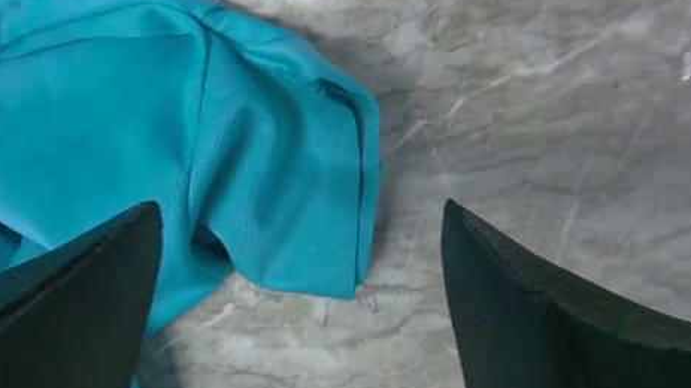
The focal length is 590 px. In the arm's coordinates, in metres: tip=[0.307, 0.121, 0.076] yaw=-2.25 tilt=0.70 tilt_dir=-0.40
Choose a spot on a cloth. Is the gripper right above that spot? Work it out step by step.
Cloth: pixel (33, 81)
Going straight down, the gripper lands at: (337, 172)
Error right in the image ≈ -0.122 m
Error up in the image ≈ 0.026 m
Image right, in the arm's axes = (cos(yaw), sin(yaw)) = (cos(-2.25), sin(-2.25)) = (-0.628, -0.778)
Image up, in the arm's axes = (-sin(yaw), cos(yaw)) = (0.778, -0.628)
Move = error right * image right + error up * image up = -0.122 * (-0.628, -0.778) + 0.026 * (0.778, -0.628) = (0.097, 0.079) m
Target = tip + move = (0.307, 0.121) + (0.097, 0.079) = (0.404, 0.200) m
Distance to move = sqrt(0.097^2 + 0.079^2) = 0.125 m
Lined up (within 0.02 m)? 0.125 >= 0.02, so no
